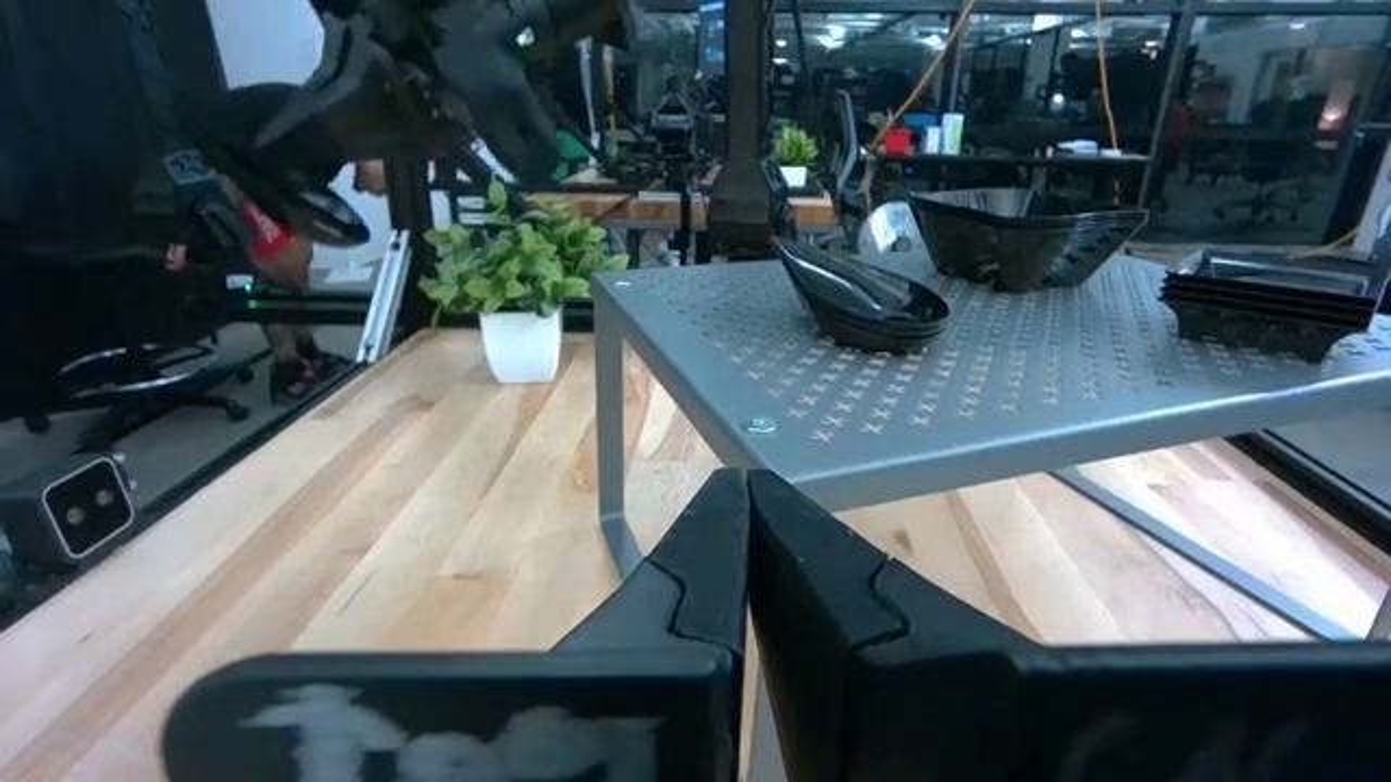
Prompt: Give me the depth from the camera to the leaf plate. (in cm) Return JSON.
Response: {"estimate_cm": 26.3}

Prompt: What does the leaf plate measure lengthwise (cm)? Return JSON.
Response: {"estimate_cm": 6.1}

